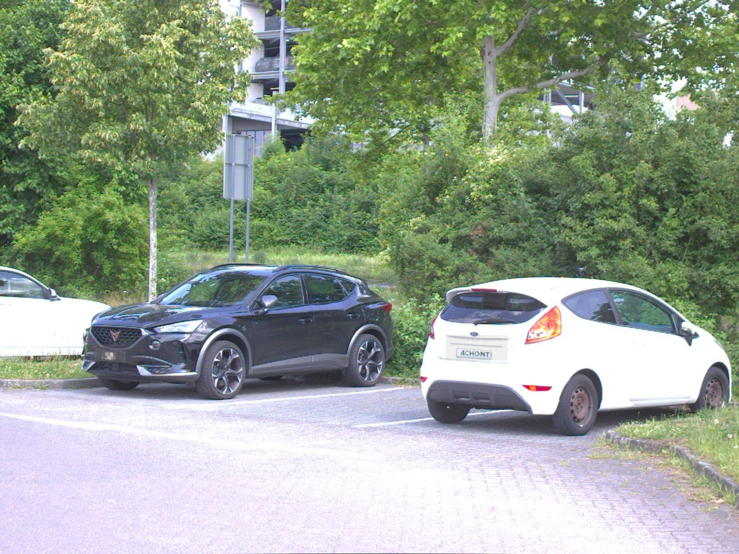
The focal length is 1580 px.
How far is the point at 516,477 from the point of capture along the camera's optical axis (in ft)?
38.3

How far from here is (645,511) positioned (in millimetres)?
10084

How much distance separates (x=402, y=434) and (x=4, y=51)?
20297 millimetres

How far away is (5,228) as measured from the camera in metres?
32.2

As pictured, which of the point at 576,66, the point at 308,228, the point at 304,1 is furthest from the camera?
the point at 308,228

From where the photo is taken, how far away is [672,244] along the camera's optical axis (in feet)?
78.5

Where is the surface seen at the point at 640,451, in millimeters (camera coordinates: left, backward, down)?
(-2260, -13210, 1449)

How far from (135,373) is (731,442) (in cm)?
746

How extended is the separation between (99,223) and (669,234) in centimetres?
1241

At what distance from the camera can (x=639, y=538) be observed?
9068 mm

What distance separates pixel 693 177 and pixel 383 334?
6441mm

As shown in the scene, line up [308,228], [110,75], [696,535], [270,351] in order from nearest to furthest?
[696,535]
[270,351]
[110,75]
[308,228]

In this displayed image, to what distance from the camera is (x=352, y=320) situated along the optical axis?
768 inches

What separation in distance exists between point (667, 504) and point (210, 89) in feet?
39.1

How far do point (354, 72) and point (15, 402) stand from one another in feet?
68.0

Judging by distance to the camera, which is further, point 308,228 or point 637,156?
point 308,228

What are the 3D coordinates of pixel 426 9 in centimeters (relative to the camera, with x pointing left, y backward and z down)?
(-115, -3219, -540)

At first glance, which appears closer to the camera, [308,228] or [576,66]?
[576,66]

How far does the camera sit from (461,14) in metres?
34.2

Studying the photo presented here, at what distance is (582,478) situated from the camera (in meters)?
11.6

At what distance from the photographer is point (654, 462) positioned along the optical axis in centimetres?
1264

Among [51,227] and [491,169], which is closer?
[491,169]

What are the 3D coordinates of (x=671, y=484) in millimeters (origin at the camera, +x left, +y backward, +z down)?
(-2164, -11341, 1479)
